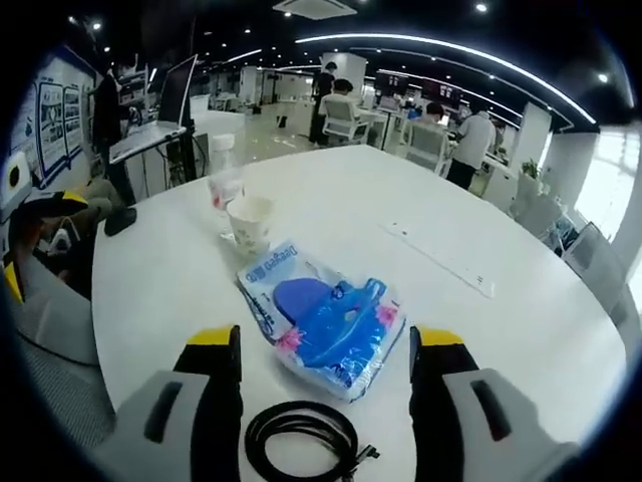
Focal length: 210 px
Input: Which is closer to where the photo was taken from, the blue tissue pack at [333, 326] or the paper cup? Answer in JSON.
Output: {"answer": "blue tissue pack"}
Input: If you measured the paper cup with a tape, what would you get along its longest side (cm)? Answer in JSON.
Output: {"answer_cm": 9.1}
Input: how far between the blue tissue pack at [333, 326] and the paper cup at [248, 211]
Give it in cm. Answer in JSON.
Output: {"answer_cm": 19.4}
